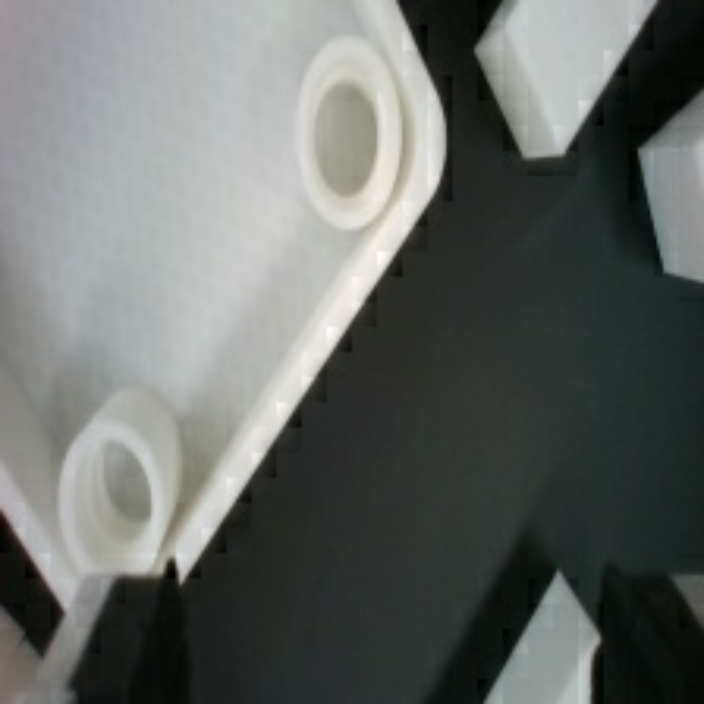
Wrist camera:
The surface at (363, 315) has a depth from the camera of 0.19 m.
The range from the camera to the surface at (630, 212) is 0.20 m.
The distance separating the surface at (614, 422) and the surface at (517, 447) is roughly 0.04 m.
